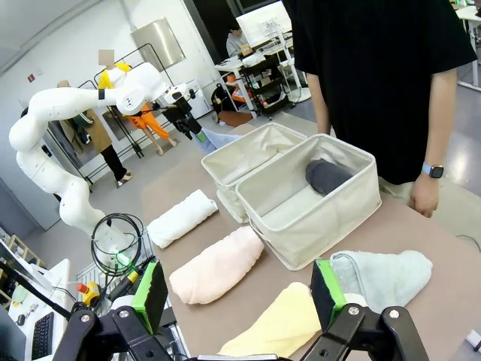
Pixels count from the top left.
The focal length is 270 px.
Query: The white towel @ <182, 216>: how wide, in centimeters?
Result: 8.8 centimeters or so.
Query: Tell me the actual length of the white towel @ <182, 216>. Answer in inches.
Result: 8.6 inches, roughly.
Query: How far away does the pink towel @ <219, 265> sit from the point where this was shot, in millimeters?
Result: Depth: 586 millimeters.
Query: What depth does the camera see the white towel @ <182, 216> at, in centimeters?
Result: It's about 79.2 centimeters away.
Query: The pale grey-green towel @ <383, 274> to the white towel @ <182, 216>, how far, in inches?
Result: About 23.1 inches.
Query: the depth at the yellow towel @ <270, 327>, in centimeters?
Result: The depth is 42.9 centimeters.
